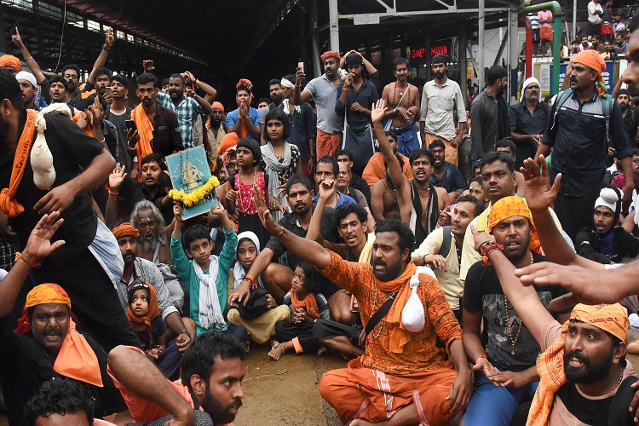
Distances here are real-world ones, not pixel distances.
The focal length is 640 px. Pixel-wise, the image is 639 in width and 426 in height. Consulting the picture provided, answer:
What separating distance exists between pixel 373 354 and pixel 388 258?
64 centimetres

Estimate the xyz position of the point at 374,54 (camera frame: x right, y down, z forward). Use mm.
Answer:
(1695, -4874, 19766)

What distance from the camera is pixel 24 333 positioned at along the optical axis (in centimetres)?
339

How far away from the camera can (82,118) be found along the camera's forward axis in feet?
18.8

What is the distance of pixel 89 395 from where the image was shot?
271 cm

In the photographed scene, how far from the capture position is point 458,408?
3.79 meters

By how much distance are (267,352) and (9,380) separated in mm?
2421

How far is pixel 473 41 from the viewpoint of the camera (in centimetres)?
1778

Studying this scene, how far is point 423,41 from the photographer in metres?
15.9

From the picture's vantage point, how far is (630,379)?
2715mm

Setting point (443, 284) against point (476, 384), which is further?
point (443, 284)

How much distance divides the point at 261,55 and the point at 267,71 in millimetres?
2691

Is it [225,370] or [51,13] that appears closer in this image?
[225,370]

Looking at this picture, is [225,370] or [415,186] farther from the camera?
[415,186]

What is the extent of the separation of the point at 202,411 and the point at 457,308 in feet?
9.11

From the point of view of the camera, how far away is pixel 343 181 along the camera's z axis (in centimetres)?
616

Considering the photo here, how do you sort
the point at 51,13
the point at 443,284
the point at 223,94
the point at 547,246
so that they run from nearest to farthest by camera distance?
the point at 547,246 < the point at 443,284 < the point at 51,13 < the point at 223,94

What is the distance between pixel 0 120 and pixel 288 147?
4.02 m

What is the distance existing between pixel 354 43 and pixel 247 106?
10774mm

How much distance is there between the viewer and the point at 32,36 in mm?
12477

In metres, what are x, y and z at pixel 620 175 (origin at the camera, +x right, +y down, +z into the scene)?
(3.47, -0.44, 7.38)

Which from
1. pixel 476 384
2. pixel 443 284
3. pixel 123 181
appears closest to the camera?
pixel 476 384

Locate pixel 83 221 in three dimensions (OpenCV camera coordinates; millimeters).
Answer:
(-1171, 44, 3174)
